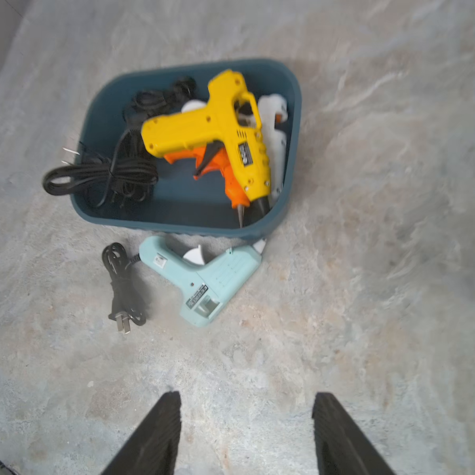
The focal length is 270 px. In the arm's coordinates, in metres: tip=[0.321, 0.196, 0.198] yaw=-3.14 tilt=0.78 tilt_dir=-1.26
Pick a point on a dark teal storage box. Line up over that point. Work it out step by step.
Dark teal storage box: at (187, 206)
Spot straight below the gripper: (299, 357)
Gap right in the image ≈ -0.129 m
Gap up in the image ≈ 0.160 m
Image right, in the arm's axes = (cos(yaw), sin(yaw)) = (cos(-3.14), sin(-3.14)) = (-1.000, -0.002)
Image up, in the arm's axes = (-sin(yaw), cos(yaw)) = (0.002, -1.000)
Move = gap right × image right + gap up × image up = -0.129 × (-1.000, -0.002) + 0.160 × (0.002, -1.000) = (0.129, -0.160) m
Goal = tip + move = (0.321, 0.196) + (0.129, -0.160) = (0.450, 0.036) m
Distance to move = √(0.129² + (-0.160)²) = 0.206 m
Lined up before the move (within 0.02 m)? 0.206 ≥ 0.02, so no
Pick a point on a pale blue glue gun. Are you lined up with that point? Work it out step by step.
Pale blue glue gun: at (208, 282)
Spot straight below the gripper: (299, 357)
Gap right in the image ≈ -0.088 m
Gap up in the image ≈ 0.068 m
Image right, in the arm's axes = (cos(yaw), sin(yaw)) = (cos(-3.14), sin(-3.14)) = (-1.000, -0.002)
Image up, in the arm's axes = (-sin(yaw), cos(yaw)) = (0.002, -1.000)
Move = gap right × image right + gap up × image up = -0.088 × (-1.000, -0.002) + 0.068 × (0.002, -1.000) = (0.088, -0.068) m
Goal = tip + move = (0.321, 0.196) + (0.088, -0.068) = (0.409, 0.128) m
Distance to move = √(0.088² + (-0.068)²) = 0.111 m
Lined up (within 0.02 m)? 0.111 ≥ 0.02, so no
